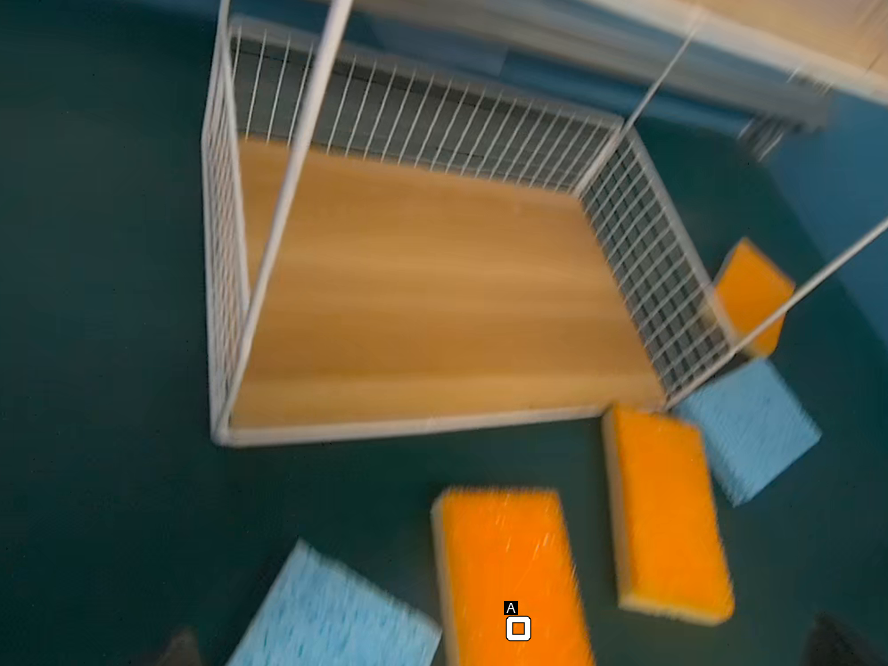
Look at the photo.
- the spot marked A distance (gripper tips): 21 cm.
